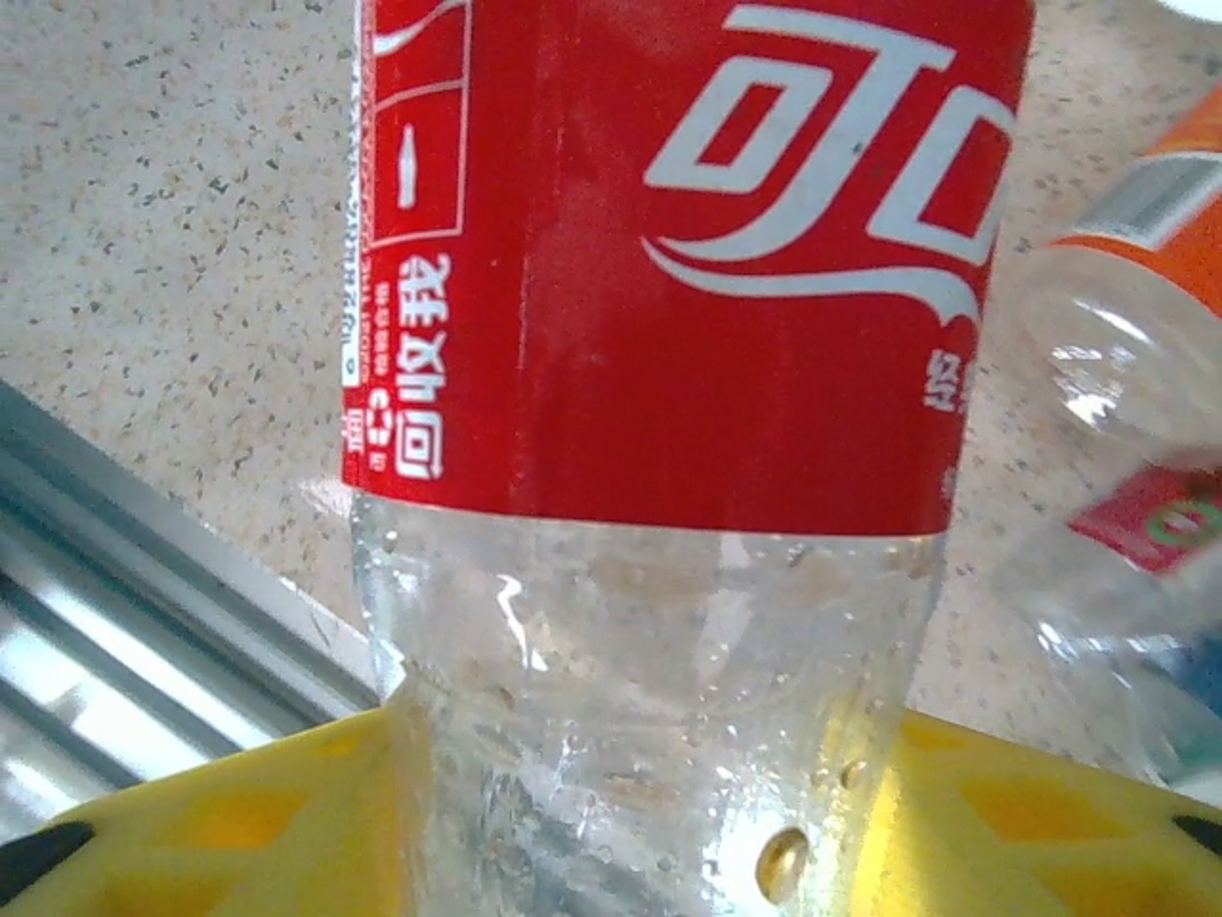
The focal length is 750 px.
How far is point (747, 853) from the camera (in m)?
0.067
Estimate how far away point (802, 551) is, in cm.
6.1
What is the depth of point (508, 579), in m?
0.061
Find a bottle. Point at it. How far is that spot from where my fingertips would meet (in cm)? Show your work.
Where the fingertips would meet: pixel (625, 744), depth ≈ 9.3 cm
Bottle: pixel (663, 316), depth ≈ 5.5 cm
Forward = object depth - fingertip depth = 5.5 - 9.3 = -3.8 cm
Right of the fingertips ≈ 0.2 cm
Down from the fingertips ≈ -4.6 cm
Total distance = sqrt(forward^2 + right^2 + down^2) = sqrt((-3.8)^2 + 0.2^2 + (-4.6)^2) = 6.0 cm
